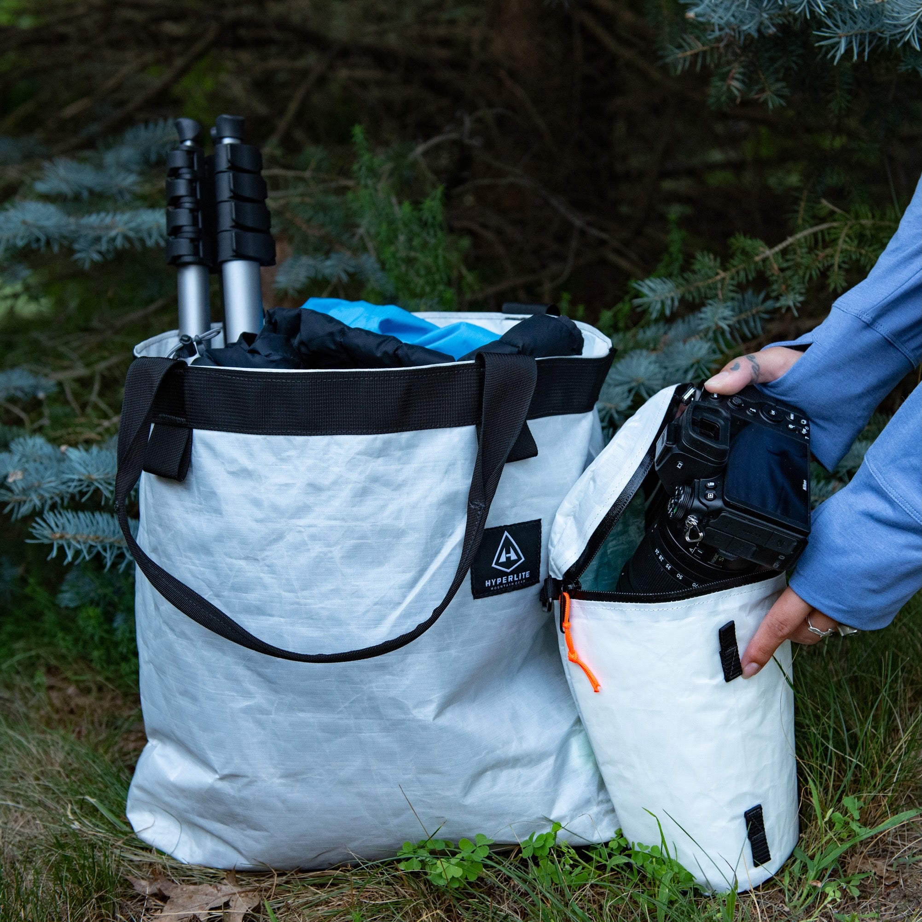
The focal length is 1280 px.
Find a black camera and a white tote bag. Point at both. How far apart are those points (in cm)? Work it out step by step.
Black camera: at (725, 494), depth ≈ 91.5 cm
White tote bag: at (356, 604), depth ≈ 96.5 cm
Difference across the image ≈ 28.2 cm
Depth difference = 96.5 - 91.5 = 5.0 cm
Distance = sqrt(difference across the image^2 + depth difference^2) = sqrt(28.2^2 + 5.0^2) = 28.6 cm
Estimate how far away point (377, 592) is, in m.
0.964
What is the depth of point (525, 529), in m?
1.019
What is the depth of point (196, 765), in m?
1.033
